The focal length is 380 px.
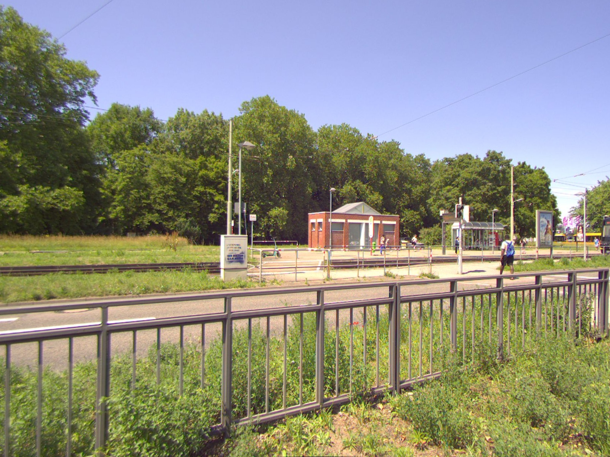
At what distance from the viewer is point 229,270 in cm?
1149

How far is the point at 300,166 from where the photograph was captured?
192 ft

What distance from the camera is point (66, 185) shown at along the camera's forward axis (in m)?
38.5

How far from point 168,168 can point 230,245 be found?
1616 inches

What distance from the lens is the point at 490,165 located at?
64875mm

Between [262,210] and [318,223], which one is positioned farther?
[262,210]

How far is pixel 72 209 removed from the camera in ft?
131

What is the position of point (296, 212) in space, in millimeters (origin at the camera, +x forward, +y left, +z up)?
(60388, 1247, 2470)

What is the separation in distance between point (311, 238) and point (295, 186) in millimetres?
25950

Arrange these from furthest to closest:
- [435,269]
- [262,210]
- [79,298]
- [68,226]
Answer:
[262,210] → [68,226] → [435,269] → [79,298]

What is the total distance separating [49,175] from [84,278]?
35.6 meters

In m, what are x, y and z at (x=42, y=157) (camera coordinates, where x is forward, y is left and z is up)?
(40.70, 27.53, 7.22)

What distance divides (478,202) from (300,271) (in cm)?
5212

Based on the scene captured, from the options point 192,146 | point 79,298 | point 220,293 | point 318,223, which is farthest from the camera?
point 192,146

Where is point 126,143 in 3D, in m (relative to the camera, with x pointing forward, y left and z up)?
(64.90, 30.18, 13.76)

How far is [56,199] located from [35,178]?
167 inches

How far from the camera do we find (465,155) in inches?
2545

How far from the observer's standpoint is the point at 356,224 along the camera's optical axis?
34417 millimetres

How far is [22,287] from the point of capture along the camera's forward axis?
8957 millimetres

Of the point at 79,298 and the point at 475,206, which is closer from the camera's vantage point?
the point at 79,298

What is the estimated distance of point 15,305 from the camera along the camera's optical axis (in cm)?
845

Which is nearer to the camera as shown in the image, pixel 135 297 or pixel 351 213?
pixel 135 297

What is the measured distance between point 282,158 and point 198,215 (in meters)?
14.9
